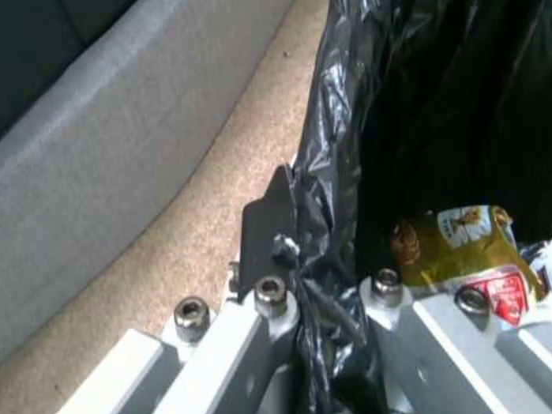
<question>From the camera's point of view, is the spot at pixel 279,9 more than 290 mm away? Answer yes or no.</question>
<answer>Yes.</answer>
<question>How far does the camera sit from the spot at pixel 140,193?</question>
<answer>433 mm.</answer>
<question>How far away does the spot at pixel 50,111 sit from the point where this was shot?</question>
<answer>342 mm.</answer>
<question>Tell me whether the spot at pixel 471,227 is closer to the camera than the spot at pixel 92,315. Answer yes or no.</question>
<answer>Yes.</answer>
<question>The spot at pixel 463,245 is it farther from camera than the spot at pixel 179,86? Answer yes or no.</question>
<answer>No.</answer>
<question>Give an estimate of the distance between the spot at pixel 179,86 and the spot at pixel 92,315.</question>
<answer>221 mm.</answer>
